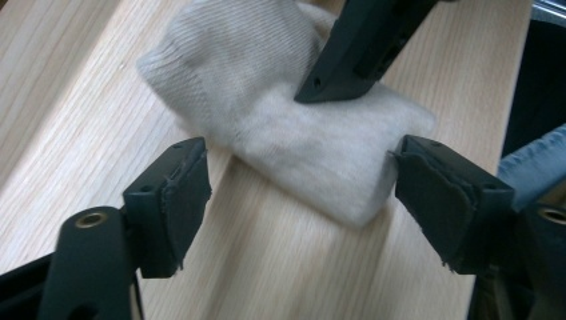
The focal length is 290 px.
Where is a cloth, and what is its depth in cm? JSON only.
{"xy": [228, 63], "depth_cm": 8.5}
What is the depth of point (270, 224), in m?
0.108
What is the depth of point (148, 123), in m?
0.116
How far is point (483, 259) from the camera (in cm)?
6.1
